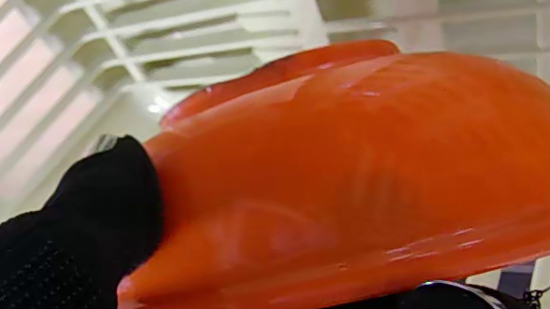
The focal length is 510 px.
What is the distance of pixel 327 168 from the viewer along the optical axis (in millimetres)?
97

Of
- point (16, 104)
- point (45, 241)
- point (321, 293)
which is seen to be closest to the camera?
point (45, 241)

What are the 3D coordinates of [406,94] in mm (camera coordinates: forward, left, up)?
(101, -22, 10)

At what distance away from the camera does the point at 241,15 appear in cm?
25.3

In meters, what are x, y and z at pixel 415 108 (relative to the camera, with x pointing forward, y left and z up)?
(0.100, -0.023, 0.007)

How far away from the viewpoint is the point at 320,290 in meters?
0.091

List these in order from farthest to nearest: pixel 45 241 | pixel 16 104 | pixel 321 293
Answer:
pixel 16 104 → pixel 321 293 → pixel 45 241

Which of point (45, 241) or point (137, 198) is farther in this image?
point (137, 198)

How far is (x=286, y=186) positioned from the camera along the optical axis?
0.098m

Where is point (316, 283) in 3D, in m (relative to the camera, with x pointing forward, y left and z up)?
(0.092, -0.007, -0.022)

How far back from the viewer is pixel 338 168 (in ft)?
0.318

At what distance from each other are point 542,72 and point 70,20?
0.222 meters

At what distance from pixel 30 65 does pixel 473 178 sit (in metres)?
0.257

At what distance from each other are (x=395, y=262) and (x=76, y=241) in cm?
5.2

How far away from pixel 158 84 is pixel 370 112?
0.231 m

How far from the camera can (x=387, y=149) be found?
9.7 cm

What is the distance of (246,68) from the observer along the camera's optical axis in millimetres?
281

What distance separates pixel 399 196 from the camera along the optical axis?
94mm

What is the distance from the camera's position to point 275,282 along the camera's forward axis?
3.66 inches

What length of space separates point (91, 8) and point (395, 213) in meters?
0.233

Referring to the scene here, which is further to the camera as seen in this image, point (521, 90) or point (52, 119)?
point (52, 119)

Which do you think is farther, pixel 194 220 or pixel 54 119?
pixel 54 119

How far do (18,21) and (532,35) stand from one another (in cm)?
23.3
